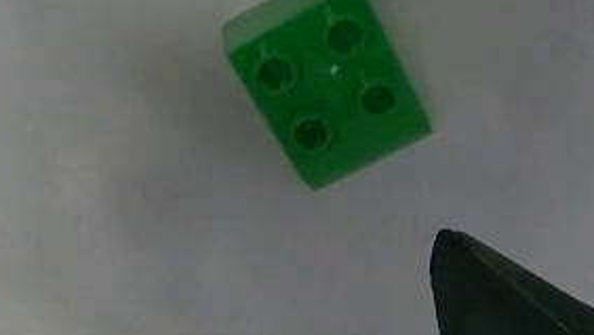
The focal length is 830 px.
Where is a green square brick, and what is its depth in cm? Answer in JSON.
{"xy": [312, 57], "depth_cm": 17.4}
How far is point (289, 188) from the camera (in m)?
0.21
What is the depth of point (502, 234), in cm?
21.6
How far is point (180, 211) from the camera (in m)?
0.21
